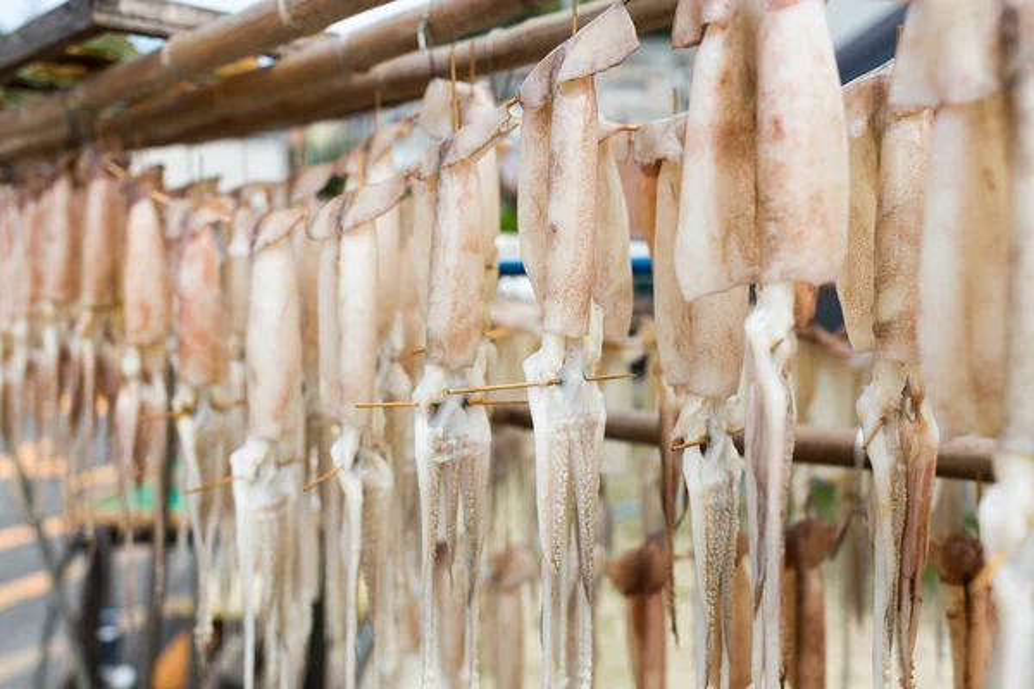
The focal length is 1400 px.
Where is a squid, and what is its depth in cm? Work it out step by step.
Pixel: (895, 353)
Endpoints: (884, 69), (905, 684)
Size in the image = sqrt((905 - 884)^2 + (684 - 69)^2) = 615 px
Real size ≈ 40.1 cm
Distance from the camera = focal length * real size / size in the image = 1400 * 40.1 / 615 = 91.3 cm
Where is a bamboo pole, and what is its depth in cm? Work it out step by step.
Pixel: (805, 445)
Endpoints: (492, 417), (988, 462)
Size in the image = sqrt((988 - 492)^2 + (462 - 417)^2) = 498 px
Real size ≈ 44.7 cm
Distance from the camera = focal length * real size / size in the image = 1400 * 44.7 / 498 = 125.7 cm
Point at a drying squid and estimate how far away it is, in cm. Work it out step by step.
Pixel: (200, 397)
Endpoints: (197, 211), (204, 648)
Size in the image = sqrt((204 - 197)^2 + (648 - 211)^2) = 437 px
Real size ≈ 42.4 cm
Distance from the camera = focal length * real size / size in the image = 1400 * 42.4 / 437 = 135.8 cm
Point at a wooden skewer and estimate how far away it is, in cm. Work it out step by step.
Pixel: (502, 386)
Endpoints: (445, 391), (559, 381)
Size in the image = sqrt((559 - 445)^2 + (391 - 381)^2) = 114 px
Real size ≈ 8.2 cm
Distance from the camera = focal length * real size / size in the image = 1400 * 8.2 / 114 = 100.7 cm
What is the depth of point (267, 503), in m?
1.235
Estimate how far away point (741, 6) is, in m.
0.881
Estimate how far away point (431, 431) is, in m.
1.035
